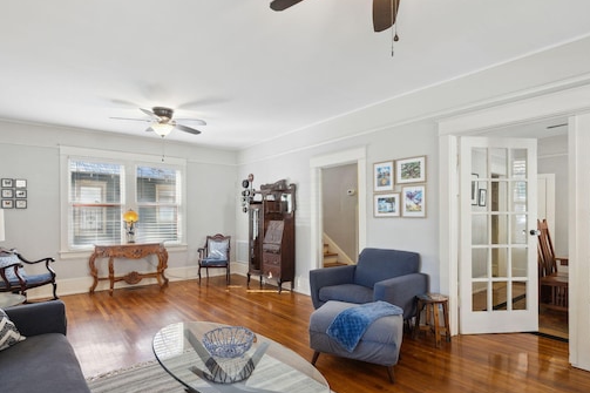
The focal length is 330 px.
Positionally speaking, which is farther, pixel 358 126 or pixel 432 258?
pixel 358 126

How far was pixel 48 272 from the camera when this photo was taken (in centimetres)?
445

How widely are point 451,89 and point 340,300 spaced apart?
2373mm

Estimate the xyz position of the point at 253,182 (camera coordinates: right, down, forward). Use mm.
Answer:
(-804, -253, 6231)

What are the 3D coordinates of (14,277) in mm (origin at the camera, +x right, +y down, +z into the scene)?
(-3504, 1011, 3777)

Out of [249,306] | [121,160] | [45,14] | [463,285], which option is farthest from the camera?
[121,160]

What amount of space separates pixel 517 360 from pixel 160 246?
16.2ft

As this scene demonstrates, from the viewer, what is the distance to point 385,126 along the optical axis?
13.2 feet

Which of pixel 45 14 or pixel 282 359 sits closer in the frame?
pixel 282 359

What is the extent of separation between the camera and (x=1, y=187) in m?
4.33

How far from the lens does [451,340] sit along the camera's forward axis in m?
3.18

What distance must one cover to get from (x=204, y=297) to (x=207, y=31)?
354cm

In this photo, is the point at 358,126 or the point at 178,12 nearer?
the point at 178,12

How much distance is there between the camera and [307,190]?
5067mm

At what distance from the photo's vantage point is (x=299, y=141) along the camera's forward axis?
206 inches

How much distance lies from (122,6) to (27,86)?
2.05 meters

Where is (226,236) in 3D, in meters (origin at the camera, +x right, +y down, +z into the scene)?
(-1.37, 0.81, 6.39)

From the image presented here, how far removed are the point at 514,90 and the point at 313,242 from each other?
296 cm

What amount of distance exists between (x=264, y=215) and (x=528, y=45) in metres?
3.81

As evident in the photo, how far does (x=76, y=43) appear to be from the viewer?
2535 mm

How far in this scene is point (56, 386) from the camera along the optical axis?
1.33 m

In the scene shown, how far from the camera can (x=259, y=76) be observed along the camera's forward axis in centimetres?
327

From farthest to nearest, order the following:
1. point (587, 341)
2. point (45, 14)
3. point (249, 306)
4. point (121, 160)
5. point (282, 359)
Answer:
point (121, 160) → point (249, 306) → point (587, 341) → point (45, 14) → point (282, 359)
